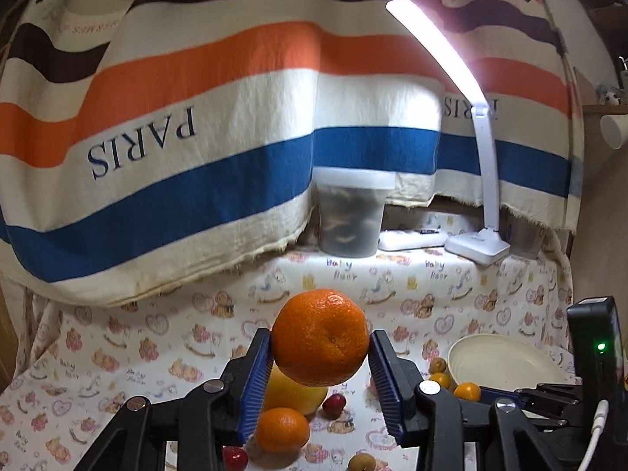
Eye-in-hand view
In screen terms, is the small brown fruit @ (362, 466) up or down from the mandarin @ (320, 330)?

Down.

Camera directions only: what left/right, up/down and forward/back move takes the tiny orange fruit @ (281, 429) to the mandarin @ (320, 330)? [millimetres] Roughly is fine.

Right by 32 millimetres / up by 113 millimetres / back by 93 millimetres.

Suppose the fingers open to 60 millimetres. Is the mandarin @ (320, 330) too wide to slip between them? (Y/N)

N.

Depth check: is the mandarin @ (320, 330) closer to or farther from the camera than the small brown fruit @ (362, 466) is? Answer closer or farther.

Closer.

